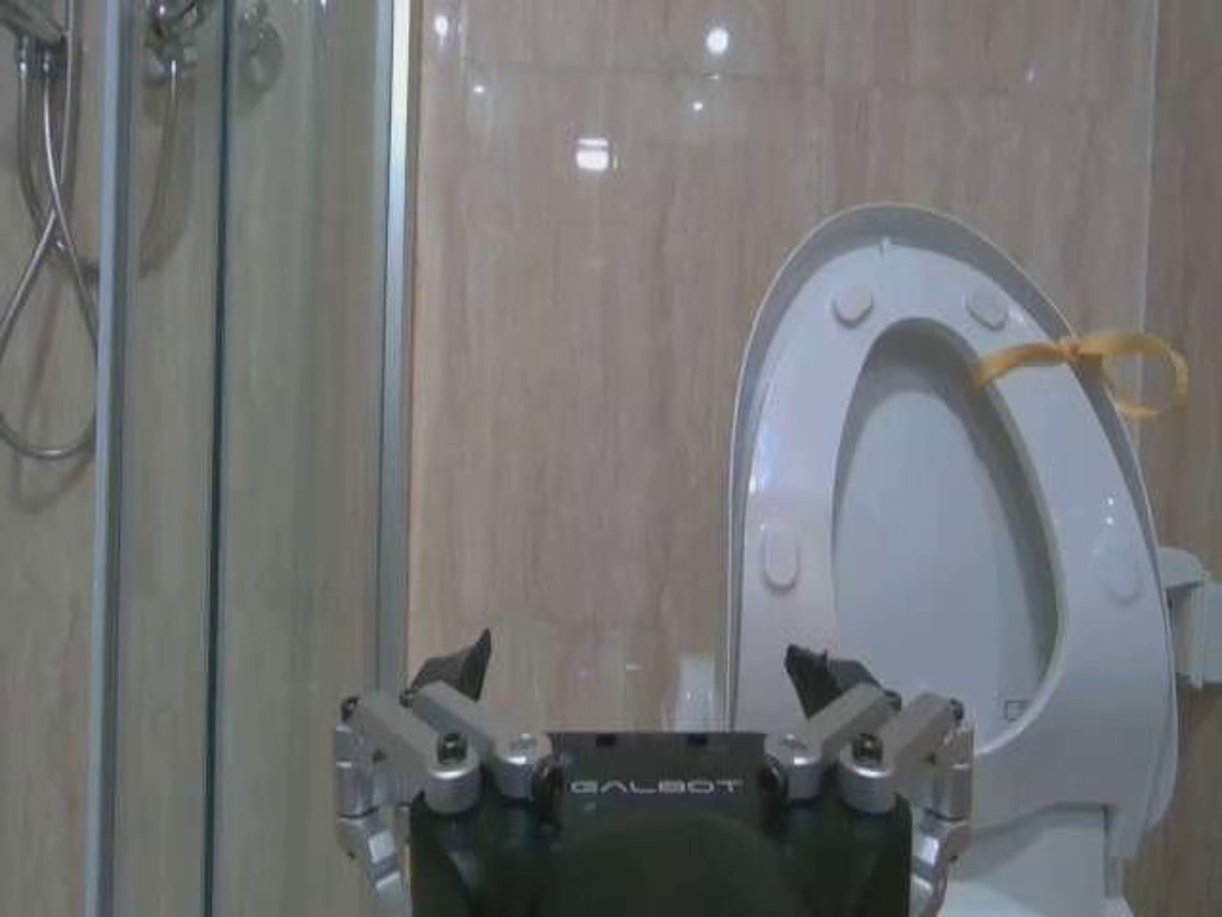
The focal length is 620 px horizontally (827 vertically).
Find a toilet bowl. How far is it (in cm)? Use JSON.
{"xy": [940, 530], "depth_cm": 60.6}
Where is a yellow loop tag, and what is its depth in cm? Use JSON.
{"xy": [1089, 352], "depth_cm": 56.7}
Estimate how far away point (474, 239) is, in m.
0.865
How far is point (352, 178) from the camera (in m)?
0.775
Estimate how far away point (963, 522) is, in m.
0.606
